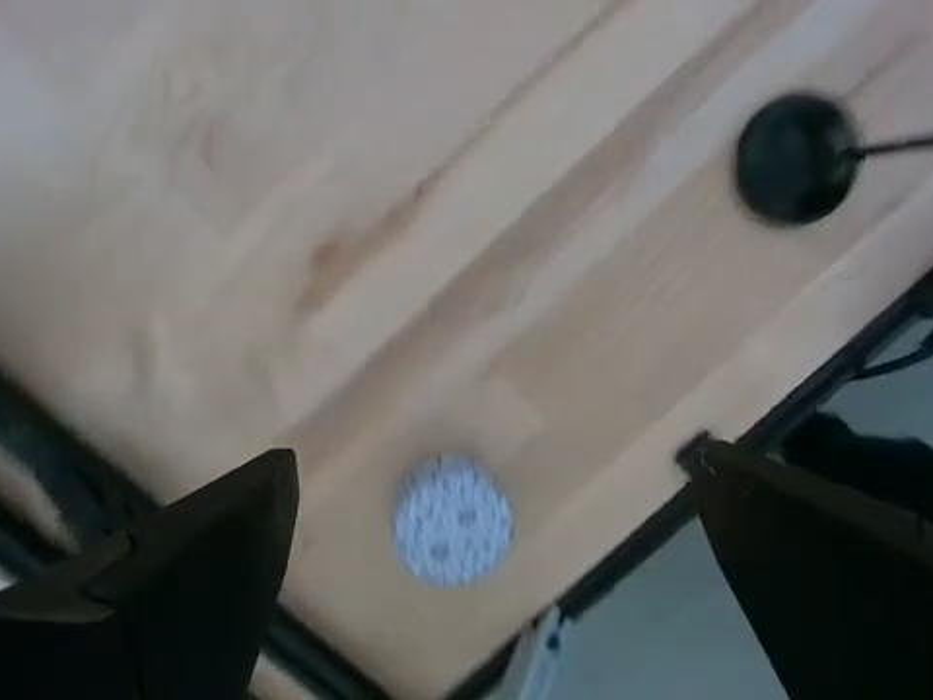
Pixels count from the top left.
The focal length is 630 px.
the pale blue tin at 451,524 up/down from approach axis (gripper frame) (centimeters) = down 14
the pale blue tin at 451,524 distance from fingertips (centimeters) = 23
